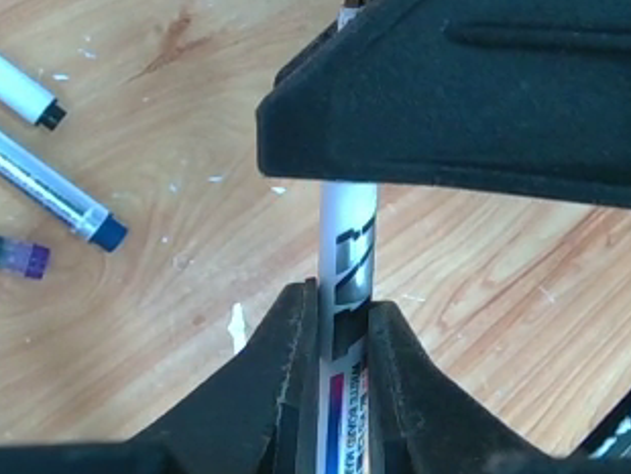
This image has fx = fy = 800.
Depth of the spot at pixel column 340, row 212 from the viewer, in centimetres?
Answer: 13.7 cm.
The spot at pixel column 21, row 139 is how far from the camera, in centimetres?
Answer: 22.8 cm.
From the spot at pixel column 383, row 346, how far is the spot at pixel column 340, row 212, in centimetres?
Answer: 3.1 cm.
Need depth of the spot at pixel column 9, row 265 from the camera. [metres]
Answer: 0.219 m.
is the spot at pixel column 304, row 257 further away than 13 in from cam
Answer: No.
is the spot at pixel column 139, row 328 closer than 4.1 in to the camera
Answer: No.
